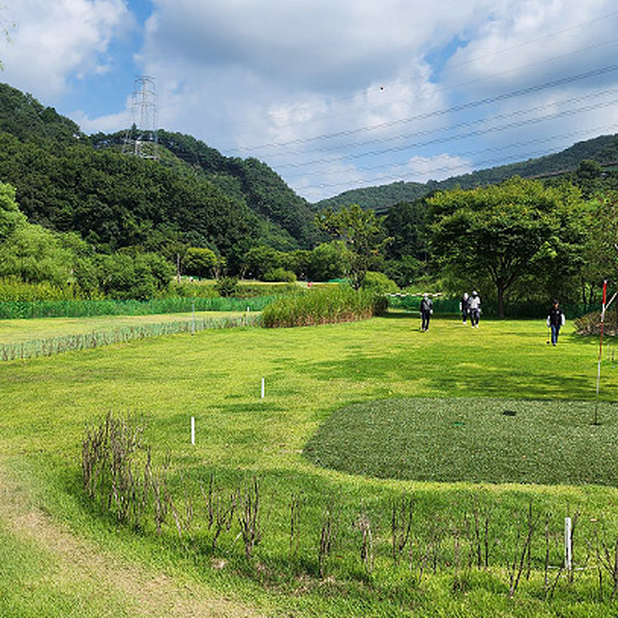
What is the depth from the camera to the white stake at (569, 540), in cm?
384.6
